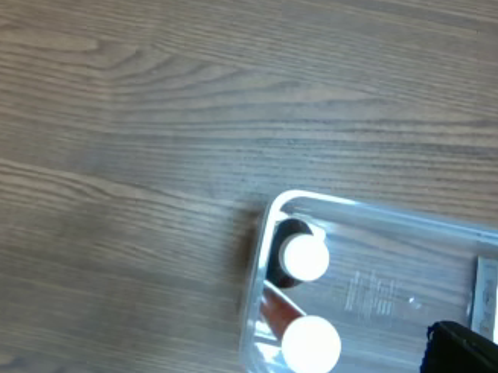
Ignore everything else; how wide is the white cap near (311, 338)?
0.03 meters
